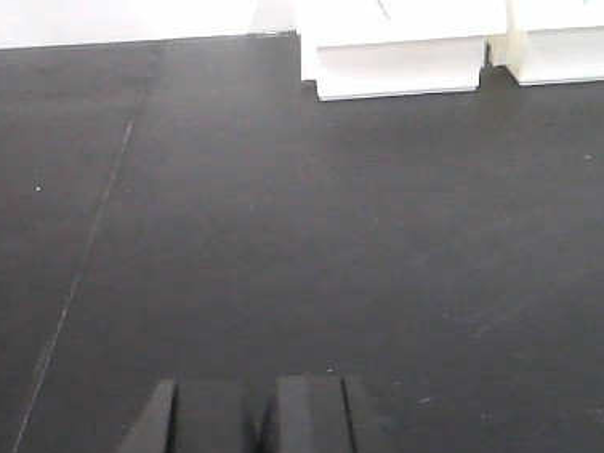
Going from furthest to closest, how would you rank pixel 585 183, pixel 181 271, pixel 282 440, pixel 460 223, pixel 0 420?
pixel 585 183, pixel 460 223, pixel 181 271, pixel 0 420, pixel 282 440

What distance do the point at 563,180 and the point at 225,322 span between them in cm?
24.5

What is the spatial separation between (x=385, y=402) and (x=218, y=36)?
1.899ft

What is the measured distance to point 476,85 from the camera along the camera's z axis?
653 mm

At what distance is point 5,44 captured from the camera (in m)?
0.821

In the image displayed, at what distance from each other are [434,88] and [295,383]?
568 mm

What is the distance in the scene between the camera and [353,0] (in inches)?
26.09

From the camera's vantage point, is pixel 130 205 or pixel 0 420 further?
pixel 130 205

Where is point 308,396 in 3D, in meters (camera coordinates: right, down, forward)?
(0.001, 0.023, 0.106)

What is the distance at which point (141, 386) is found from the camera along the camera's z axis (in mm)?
348

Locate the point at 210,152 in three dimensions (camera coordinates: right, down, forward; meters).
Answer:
(-0.066, -0.053, 0.569)

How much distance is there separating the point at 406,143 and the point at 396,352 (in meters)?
0.237

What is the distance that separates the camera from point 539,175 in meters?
0.515

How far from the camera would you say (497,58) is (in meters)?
0.697

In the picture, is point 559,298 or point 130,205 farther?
point 130,205

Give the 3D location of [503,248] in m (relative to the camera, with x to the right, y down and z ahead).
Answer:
(0.109, 0.012, 0.438)

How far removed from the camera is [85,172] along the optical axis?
54.7 centimetres

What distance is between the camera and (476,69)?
25.22 inches

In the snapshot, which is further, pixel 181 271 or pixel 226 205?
pixel 226 205

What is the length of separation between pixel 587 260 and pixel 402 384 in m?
0.144

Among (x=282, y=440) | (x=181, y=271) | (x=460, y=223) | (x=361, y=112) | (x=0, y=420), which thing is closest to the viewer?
(x=282, y=440)

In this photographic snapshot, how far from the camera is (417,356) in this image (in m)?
0.360

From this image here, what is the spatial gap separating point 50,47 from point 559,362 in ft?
2.137
